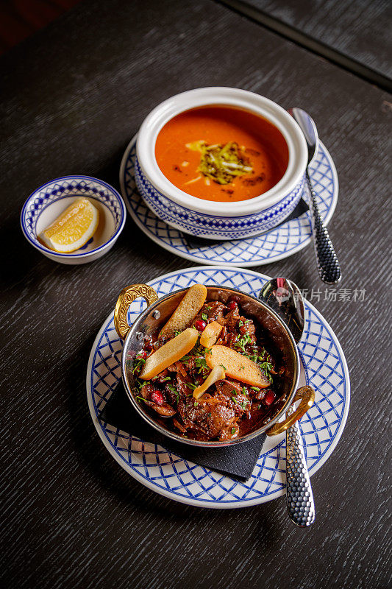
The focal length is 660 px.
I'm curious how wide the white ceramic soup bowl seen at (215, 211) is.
7.5 inches

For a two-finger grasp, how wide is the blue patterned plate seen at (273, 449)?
10.4 inches

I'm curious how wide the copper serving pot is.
6.5 inches

